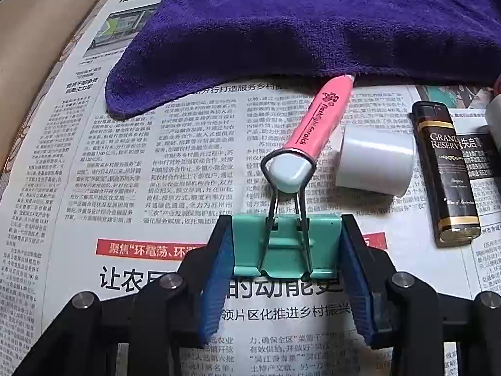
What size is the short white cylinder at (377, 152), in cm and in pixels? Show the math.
Actual span ≈ 2.6 cm
Endpoints: (371, 191), (381, 129)
Span in pixels = √((381 - 371)² + (191 - 129)²) = 63 px
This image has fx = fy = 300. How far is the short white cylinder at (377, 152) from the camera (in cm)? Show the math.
Depth = focal length × actual span / span in pixels = 300 × 2.6 / 63 = 12.4 cm
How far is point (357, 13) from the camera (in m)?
0.22
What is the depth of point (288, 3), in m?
0.23
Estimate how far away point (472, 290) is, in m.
0.11
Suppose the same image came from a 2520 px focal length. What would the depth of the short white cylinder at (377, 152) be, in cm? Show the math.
Depth = focal length × actual span / span in pixels = 2520 × 2.6 / 63 = 104.0 cm
